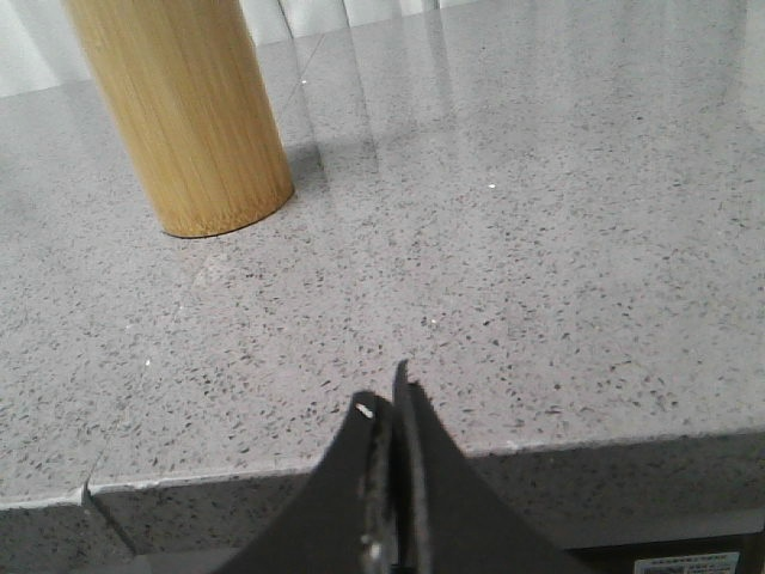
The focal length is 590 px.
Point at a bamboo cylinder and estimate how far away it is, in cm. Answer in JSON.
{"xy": [173, 65], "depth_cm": 27.2}
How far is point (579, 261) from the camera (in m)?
0.236
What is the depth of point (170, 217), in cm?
31.8
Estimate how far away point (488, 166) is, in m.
0.323
